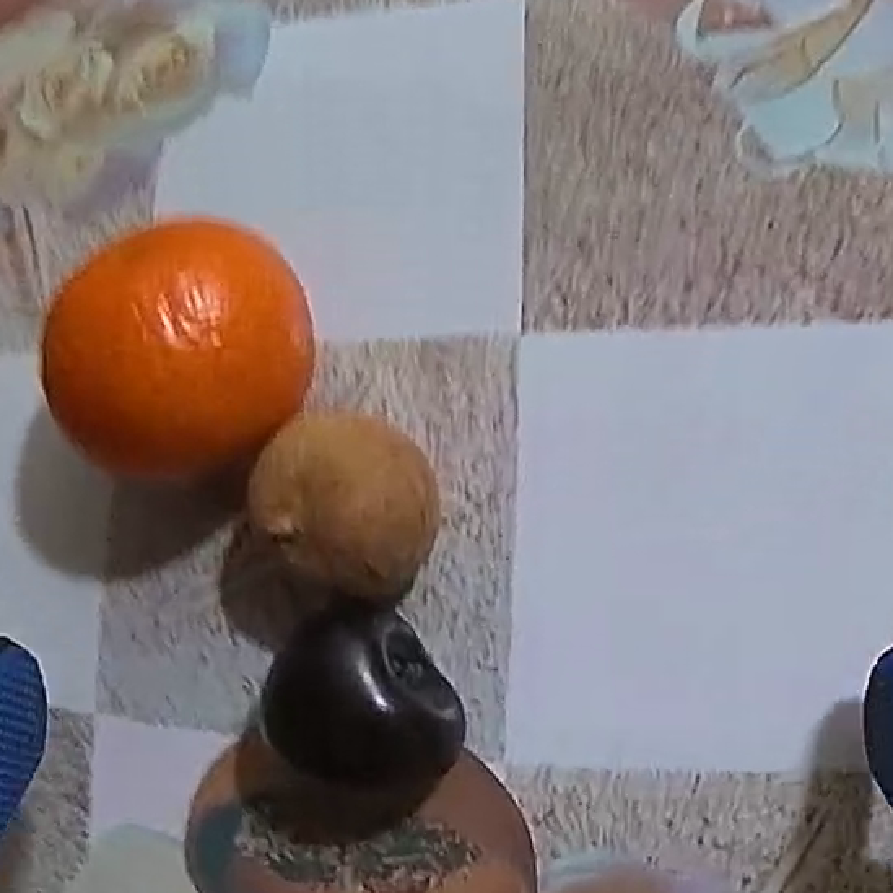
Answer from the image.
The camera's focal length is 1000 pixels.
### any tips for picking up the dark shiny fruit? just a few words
grip gently, don't bruise it

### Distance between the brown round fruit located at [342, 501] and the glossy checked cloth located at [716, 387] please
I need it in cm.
Somewhere around 5.4 centimeters.

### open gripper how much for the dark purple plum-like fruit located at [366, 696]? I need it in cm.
Looks like 2.6 centimeters.

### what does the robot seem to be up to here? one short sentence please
it looks like it's reaching with an open gripper to pick up some fruit.

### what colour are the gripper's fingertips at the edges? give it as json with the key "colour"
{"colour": "blue"}

